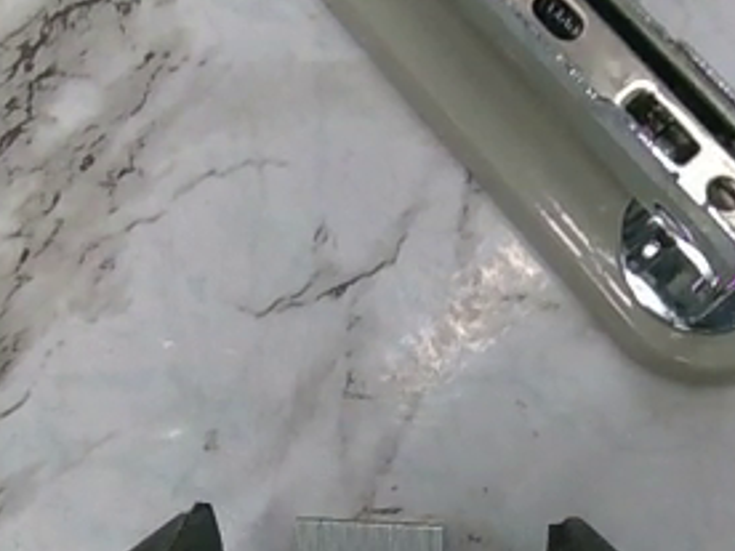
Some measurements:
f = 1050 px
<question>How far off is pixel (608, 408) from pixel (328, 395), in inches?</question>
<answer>1.8 in.</answer>
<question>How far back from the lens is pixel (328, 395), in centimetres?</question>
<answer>17.4 cm.</answer>
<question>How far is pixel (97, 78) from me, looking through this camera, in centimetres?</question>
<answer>19.2 cm.</answer>
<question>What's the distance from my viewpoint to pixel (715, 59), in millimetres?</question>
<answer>189 mm.</answer>
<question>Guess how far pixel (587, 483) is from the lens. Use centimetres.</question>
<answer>16.9 cm.</answer>
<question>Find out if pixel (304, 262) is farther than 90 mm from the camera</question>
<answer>Yes.</answer>
